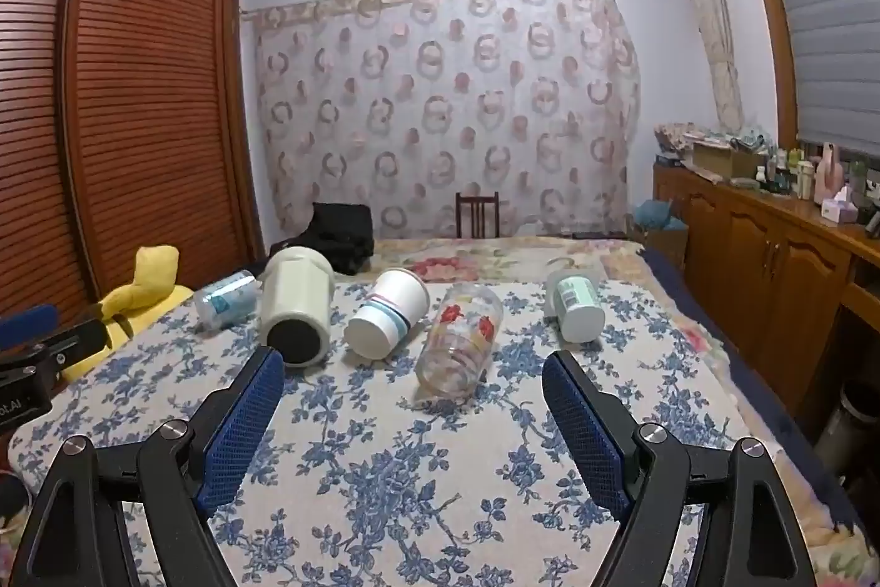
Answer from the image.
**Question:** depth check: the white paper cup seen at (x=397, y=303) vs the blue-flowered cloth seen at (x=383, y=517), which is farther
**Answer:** The white paper cup

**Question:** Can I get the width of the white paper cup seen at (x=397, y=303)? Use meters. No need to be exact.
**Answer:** 0.05 meters

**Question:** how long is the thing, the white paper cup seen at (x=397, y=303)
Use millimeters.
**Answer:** 102 millimeters

